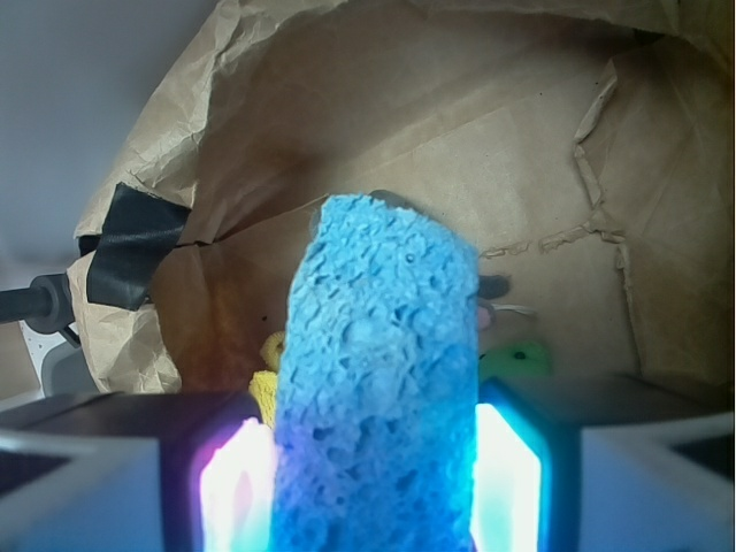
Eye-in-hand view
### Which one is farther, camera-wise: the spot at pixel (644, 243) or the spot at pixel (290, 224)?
The spot at pixel (290, 224)

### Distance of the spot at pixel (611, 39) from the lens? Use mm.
Approximately 149mm

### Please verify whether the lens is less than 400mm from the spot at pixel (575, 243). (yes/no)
Yes

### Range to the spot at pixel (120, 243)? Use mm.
Approximately 119mm

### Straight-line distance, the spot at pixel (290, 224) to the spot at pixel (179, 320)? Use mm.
Approximately 78mm

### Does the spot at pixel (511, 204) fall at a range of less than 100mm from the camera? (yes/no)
No

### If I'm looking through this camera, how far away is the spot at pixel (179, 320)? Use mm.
Approximately 158mm

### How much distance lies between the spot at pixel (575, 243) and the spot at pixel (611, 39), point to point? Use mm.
Approximately 89mm

